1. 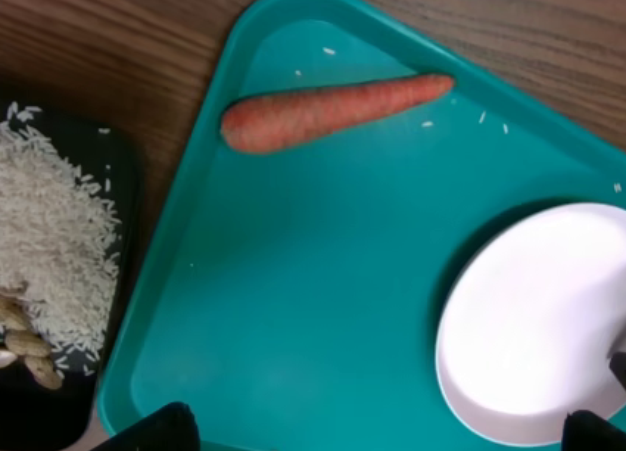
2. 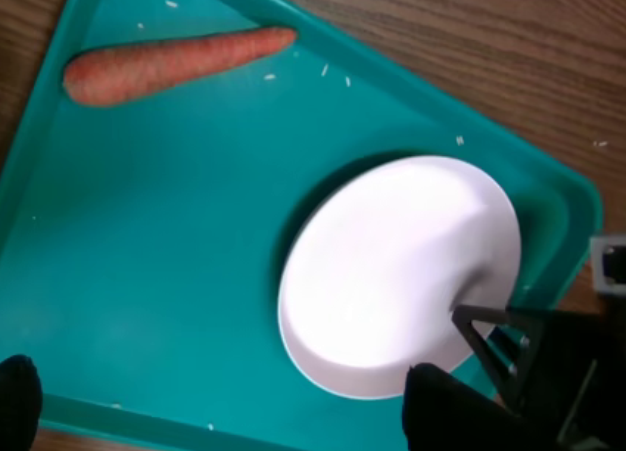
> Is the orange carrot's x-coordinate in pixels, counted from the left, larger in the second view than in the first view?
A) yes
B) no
B
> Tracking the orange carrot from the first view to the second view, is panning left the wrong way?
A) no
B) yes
A
